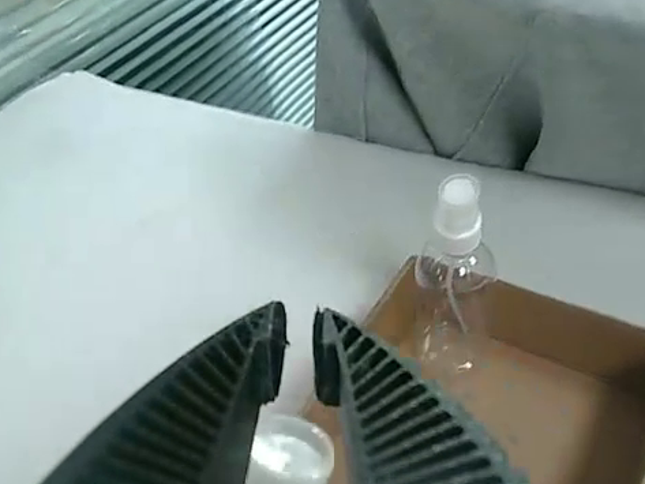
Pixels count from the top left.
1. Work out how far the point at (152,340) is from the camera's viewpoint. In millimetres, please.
499 millimetres.
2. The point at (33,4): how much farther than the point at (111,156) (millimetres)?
Depth difference is 169 millimetres.
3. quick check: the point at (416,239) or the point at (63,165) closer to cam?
The point at (416,239) is nearer.
